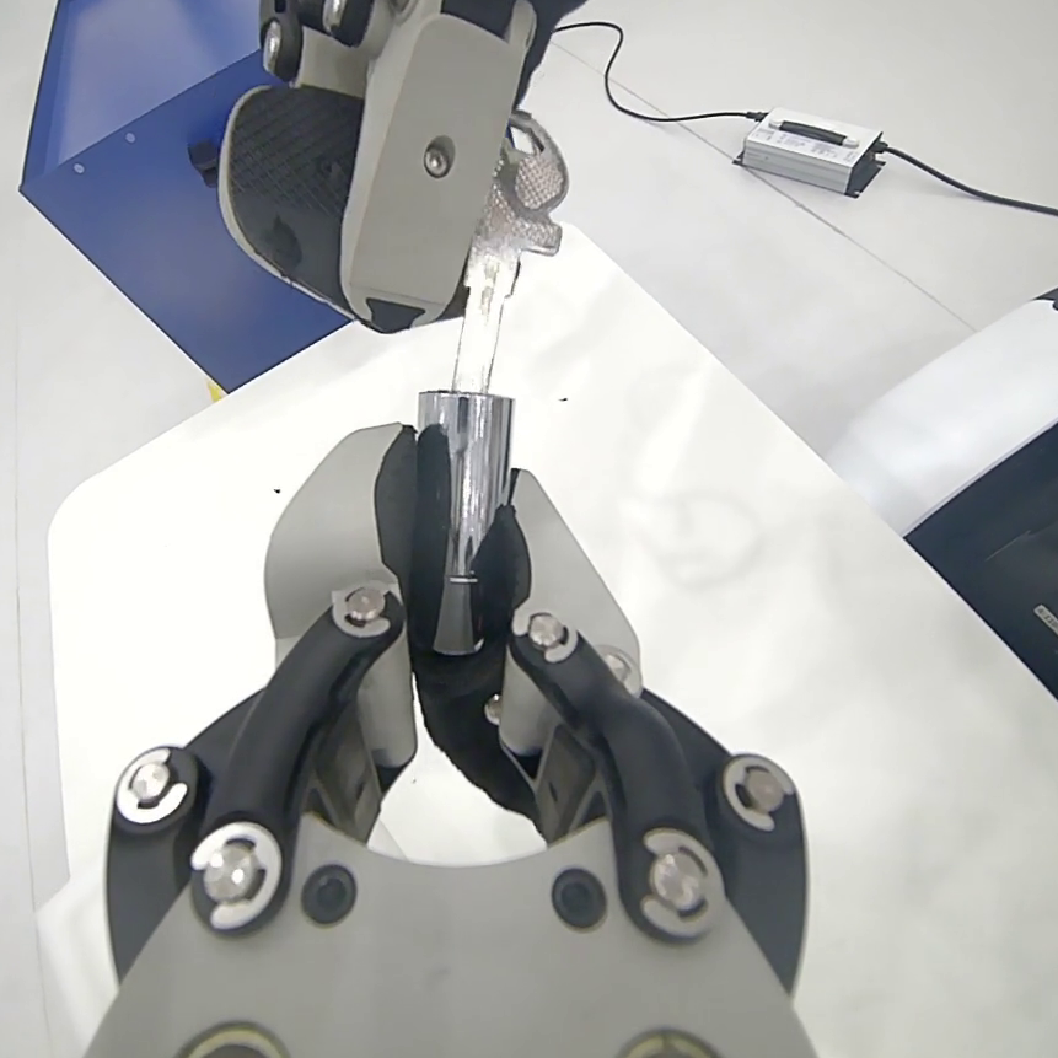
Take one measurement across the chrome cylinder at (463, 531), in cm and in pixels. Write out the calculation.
True size ≈ 4.9 cm
Endpoints: (463, 654), (465, 392)
Size in the image = √((465 - 463)² + (654 - 392)²) = 262 px
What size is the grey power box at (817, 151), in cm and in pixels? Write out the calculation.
True size ≈ 28.5 cm
Endpoints: (749, 133), (879, 167)
Size in the image = √((879 - 749)² + (167 - 133)²) = 134 px
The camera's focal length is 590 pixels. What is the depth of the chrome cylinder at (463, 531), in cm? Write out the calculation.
Depth = focal length · true size / size in the image = 590 · 4.9 / 262 = 11.0 cm
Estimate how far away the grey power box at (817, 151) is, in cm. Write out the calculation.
Depth = focal length · true size / size in the image = 590 · 28.5 / 134 = 125.5 cm
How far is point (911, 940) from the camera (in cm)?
26.2
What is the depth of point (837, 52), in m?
1.465
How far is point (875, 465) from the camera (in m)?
0.667
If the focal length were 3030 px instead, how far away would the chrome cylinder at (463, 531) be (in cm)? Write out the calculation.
Depth = focal length · true size / size in the image = 3030 · 4.9 / 262 = 56.7 cm
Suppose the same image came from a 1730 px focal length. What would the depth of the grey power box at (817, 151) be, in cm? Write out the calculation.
Depth = focal length · true size / size in the image = 1730 · 28.5 / 134 = 367.9 cm
